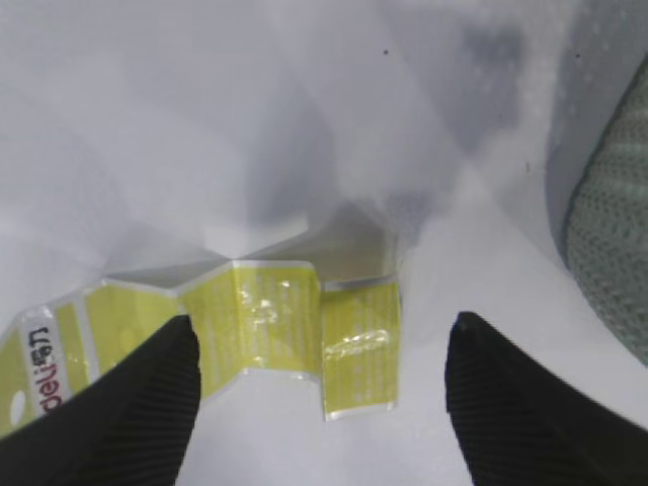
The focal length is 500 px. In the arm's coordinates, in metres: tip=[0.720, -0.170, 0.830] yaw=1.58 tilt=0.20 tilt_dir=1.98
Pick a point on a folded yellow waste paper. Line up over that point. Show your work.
Folded yellow waste paper: at (274, 315)
Going straight down, the gripper lands at: (312, 305)
Offset right in the picture ~ -0.008 m
Offset up in the picture ~ -0.012 m
Picture right, in the arm's axes = (cos(yaw), sin(yaw)) = (cos(1.58), sin(1.58)) = (-0.009, 1.000)
Picture up, in the arm's axes = (-sin(yaw), cos(yaw)) = (-1.000, -0.009)
Move = offset right * picture right + offset up * picture up = -0.008 * (-0.009, 1.000) + (-0.012) * (-1.000, -0.009) = (0.012, -0.008) m
Goal = tip + move = (0.720, -0.170) + (0.012, -0.008) = (0.732, -0.178) m
Distance to move = sqrt(0.012**2 + (-0.008)**2) = 0.014 m
Already lined up (within 0.02 m)? 0.014 < 0.02, so yes
